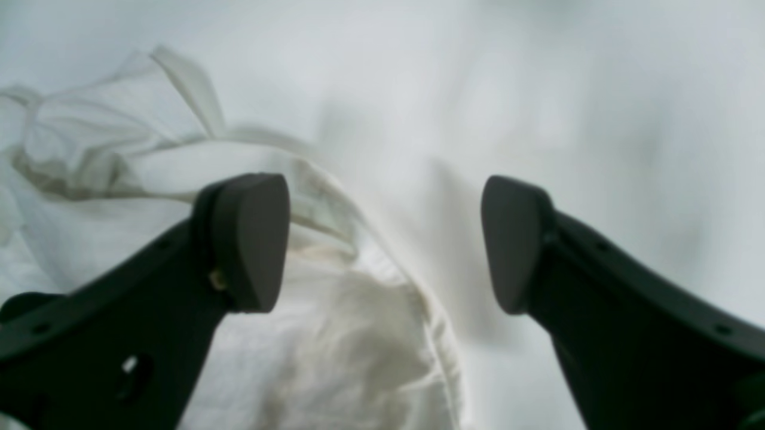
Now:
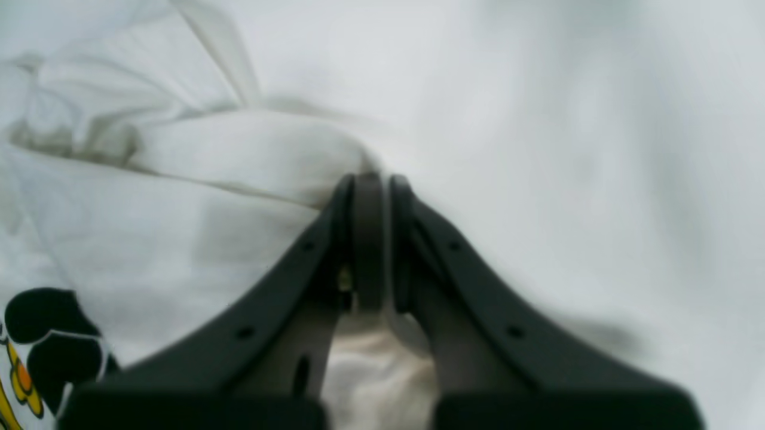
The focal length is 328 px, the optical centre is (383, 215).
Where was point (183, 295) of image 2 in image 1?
hidden
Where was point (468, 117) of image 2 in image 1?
[383, 150]
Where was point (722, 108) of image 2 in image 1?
[548, 146]
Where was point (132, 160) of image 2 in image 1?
[119, 183]
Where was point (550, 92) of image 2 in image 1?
[438, 133]
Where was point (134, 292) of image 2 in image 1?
hidden
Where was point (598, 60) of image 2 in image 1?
[469, 111]
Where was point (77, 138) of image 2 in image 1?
[71, 166]
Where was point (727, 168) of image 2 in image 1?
[551, 186]
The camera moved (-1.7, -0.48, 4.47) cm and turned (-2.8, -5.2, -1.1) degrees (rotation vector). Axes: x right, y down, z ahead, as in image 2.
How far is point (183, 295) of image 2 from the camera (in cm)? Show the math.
Same point in image 1: hidden, so can't triangulate
Depth by eye ≈ 13.3 cm
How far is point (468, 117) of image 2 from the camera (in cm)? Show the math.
Same point in image 1: (383, 150)
Lens distortion: small
Without the rotation = (383, 150) rotated by (2.8, 5.2, 1.1) degrees = (414, 133)
Parallax in x = 414 − 468 = -54 px
Pixels from centre = 414 − 383 = 31 px
Depth = (focal length × move right − pixels from centre × move ahead) / parallax = (328 × (-1.7) − 31 × 4.47) / (-54) = (-557.6 − 138.57) / (-54) = -696.17 / (-54) = 12.9 cm
